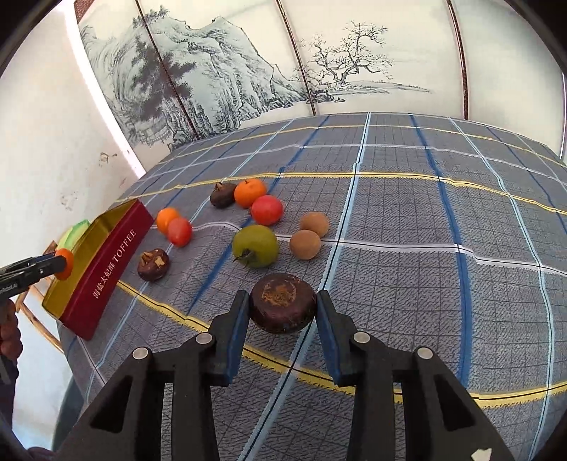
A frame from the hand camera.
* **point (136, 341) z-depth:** 0.160m
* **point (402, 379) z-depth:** 0.061m
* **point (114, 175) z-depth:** 0.929m
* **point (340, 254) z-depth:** 0.172m
